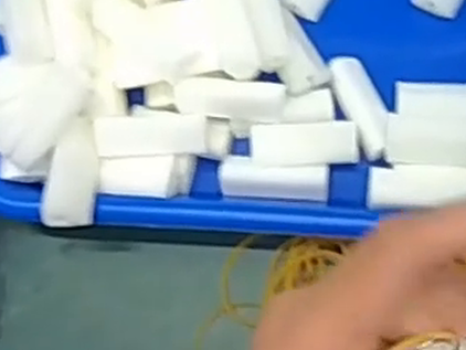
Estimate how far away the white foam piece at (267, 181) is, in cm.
36.7
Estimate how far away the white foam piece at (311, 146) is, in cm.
36.5
